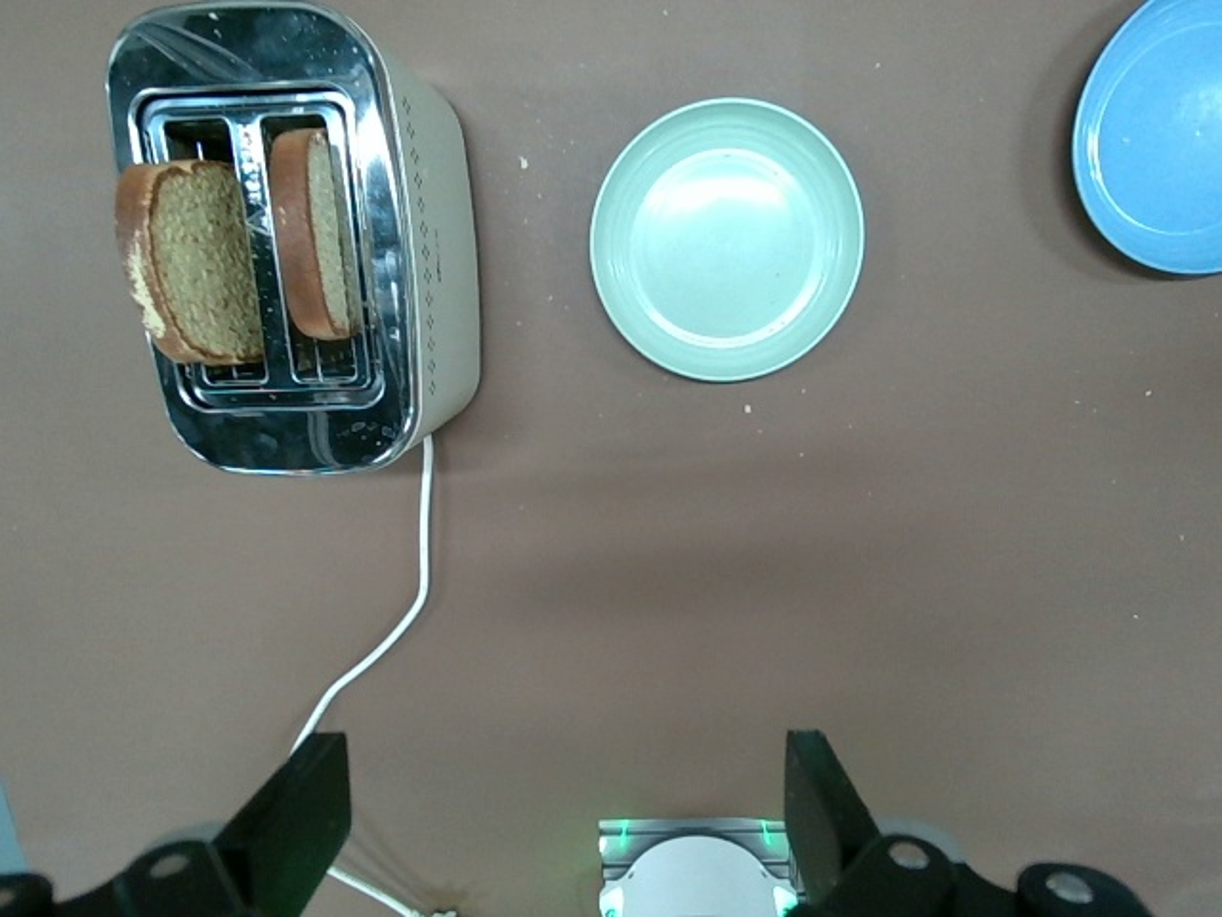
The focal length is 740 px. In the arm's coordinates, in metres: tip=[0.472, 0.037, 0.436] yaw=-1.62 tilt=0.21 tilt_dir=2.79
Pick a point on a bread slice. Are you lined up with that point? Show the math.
Bread slice: at (312, 249)
Going straight down, the gripper lands at: (638, 387)
Error right in the picture ≈ -0.149 m
Error up in the picture ≈ 0.110 m
Picture right, in the arm's axes = (cos(yaw), sin(yaw)) = (cos(-1.62), sin(-1.62)) = (-0.049, -0.999)
Picture up, in the arm's axes = (-sin(yaw), cos(yaw)) = (0.999, -0.049)
Move = error right × picture right + error up × picture up = -0.149 × (-0.049, -0.999) + 0.110 × (0.999, -0.049) = (0.117, 0.143) m
Goal = tip + move = (0.472, 0.037) + (0.117, 0.143) = (0.589, 0.180) m
Distance to move = √(0.117² + 0.143²) = 0.185 m
Lined up (within 0.02 m)? 0.185 ≥ 0.02, so no
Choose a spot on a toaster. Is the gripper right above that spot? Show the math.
Toaster: at (210, 81)
Going straight down, the gripper lands at: (638, 387)
Error right in the picture ≈ -0.210 m
Error up in the picture ≈ 0.194 m
Picture right, in the arm's axes = (cos(yaw), sin(yaw)) = (cos(-1.62), sin(-1.62)) = (-0.049, -0.999)
Picture up, in the arm's axes = (-sin(yaw), cos(yaw)) = (0.999, -0.049)
Move = error right × picture right + error up × picture up = -0.210 × (-0.049, -0.999) + 0.194 × (0.999, -0.049) = (0.204, 0.200) m
Goal = tip + move = (0.472, 0.037) + (0.204, 0.200) = (0.676, 0.237) m
Distance to move = √(0.204² + 0.200²) = 0.286 m
Lined up (within 0.02 m)? 0.286 ≥ 0.02, so no
